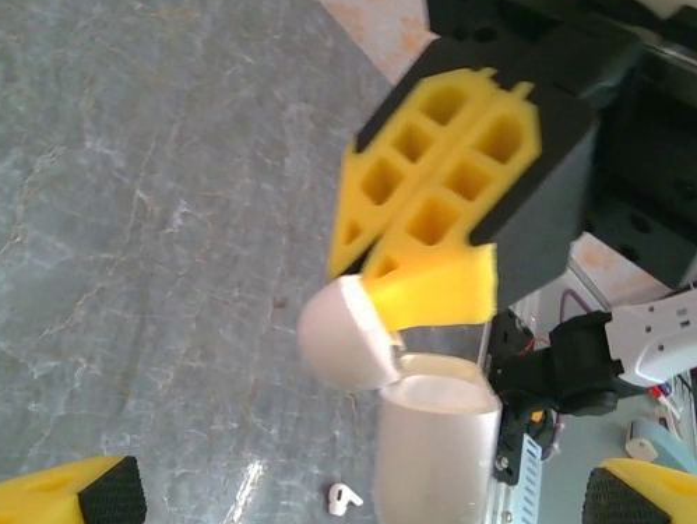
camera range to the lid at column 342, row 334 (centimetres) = 9.6
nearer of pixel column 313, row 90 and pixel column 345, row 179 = pixel column 345, row 179
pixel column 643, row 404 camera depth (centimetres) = 84.4
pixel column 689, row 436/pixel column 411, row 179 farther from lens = pixel column 689, row 436
